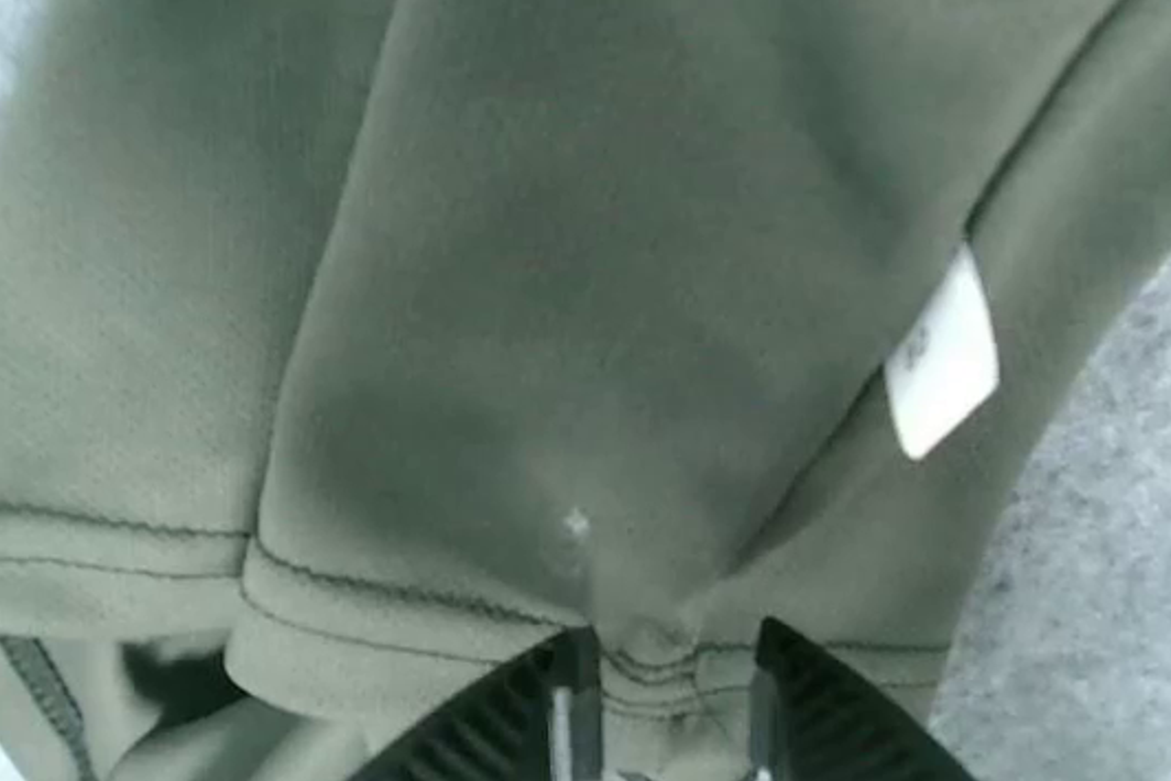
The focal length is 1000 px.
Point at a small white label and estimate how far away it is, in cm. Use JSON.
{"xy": [940, 359], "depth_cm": 12.4}
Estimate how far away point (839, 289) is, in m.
0.120
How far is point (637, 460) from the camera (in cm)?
12.8
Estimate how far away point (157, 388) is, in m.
0.117
